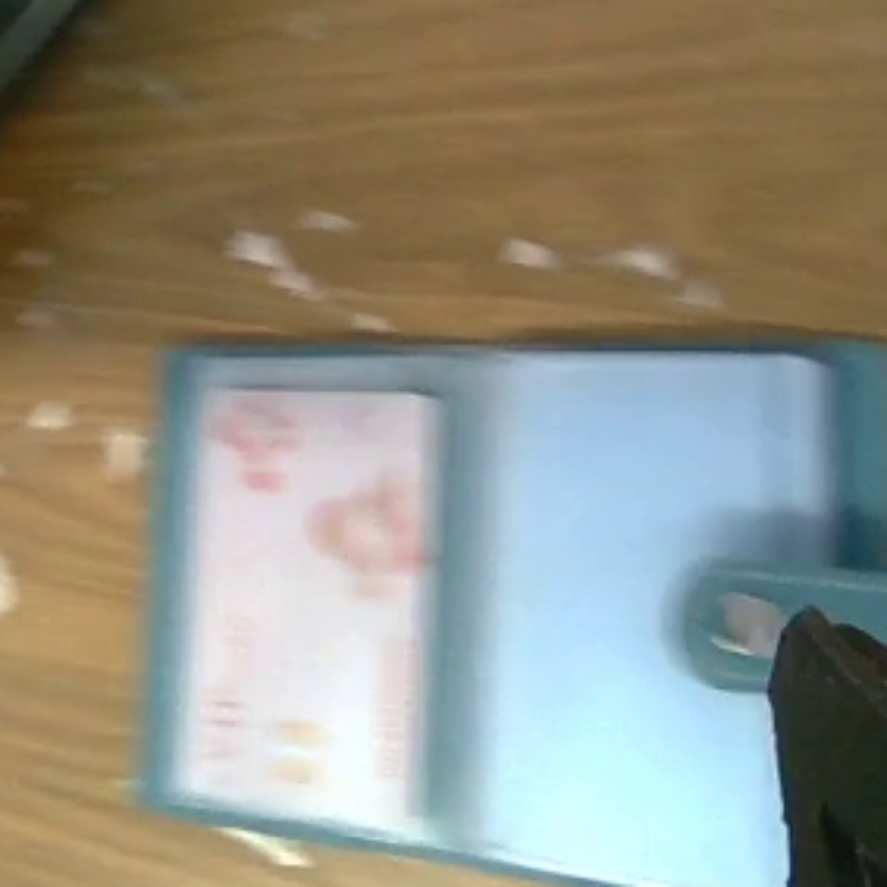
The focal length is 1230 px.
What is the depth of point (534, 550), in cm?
23.7
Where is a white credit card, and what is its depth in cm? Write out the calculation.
Pixel: (318, 481)
Opposite edges: (298, 816), (316, 394)
Apparent span = √((316 − 298)² + (816 − 394)²) = 422 px
Real span ≈ 8.6 cm
Distance = focal length × real span / apparent span = 1230 × 8.6 / 422 = 25.1 cm
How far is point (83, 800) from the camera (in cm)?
28.7
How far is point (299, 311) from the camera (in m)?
0.283
